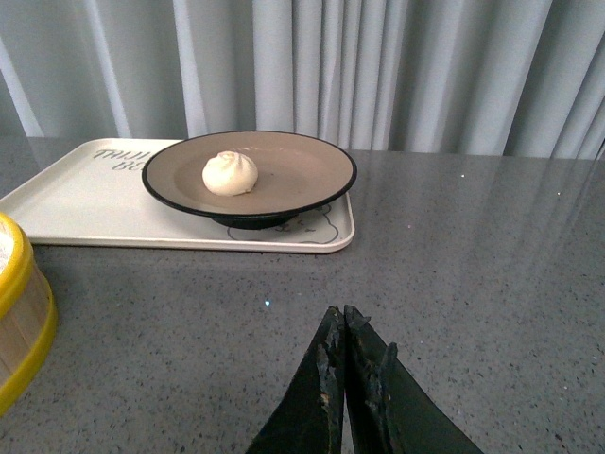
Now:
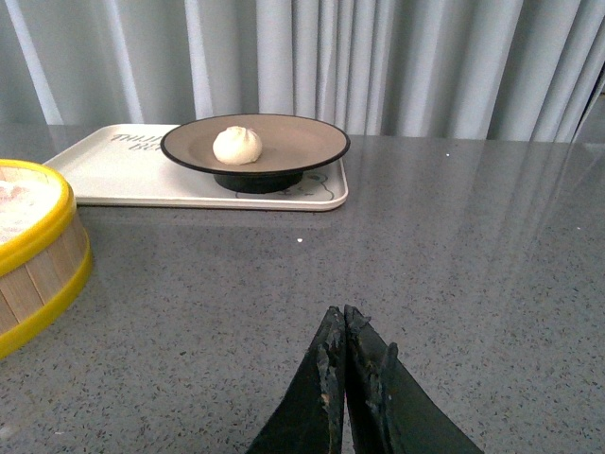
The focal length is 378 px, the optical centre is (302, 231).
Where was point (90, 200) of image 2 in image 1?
[59, 240]
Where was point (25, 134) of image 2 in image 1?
[2, 148]
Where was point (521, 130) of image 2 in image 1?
[542, 144]
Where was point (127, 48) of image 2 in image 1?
[110, 55]
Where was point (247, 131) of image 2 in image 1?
[240, 157]
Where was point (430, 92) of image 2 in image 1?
[444, 103]
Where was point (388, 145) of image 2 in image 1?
[397, 163]
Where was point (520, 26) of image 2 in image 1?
[546, 31]
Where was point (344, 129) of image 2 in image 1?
[349, 145]
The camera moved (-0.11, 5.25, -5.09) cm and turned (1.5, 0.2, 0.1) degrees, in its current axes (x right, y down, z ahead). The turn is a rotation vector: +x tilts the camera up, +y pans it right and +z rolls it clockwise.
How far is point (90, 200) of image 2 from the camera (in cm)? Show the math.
In image 1: (59, 240)
Lens distortion: small
Without the rotation = (59, 240) rotated by (-1.5, -0.2, -0.1) degrees = (57, 250)
Parallax in y = 250 - 200 = 50 px
Pixels from centre = 250 - 231 = 19 px
Depth = (focal length * move down - pixels from centre * move ahead) / parallax = (378 * 5.25 - 19 * (-5.09)) / 50 = (1984.5 - (-96.71)) / 50 = 2081.21 / 50 = 41.6 cm
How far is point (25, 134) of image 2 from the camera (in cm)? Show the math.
In image 1: (2, 148)
Lens distortion: small
Without the rotation = (2, 148) rotated by (-1.5, -0.2, -0.1) degrees = (1, 159)
Parallax in y = 159 - 134 = 25 px
Pixels from centre = 159 - 231 = -72 px
Depth = (focal length * move down - pixels from centre * move ahead) / parallax = (378 * 5.25 - (-72) * (-5.09)) / 25 = (1984.5 - 366.48) / 25 = 1618.02 / 25 = 64.7 cm
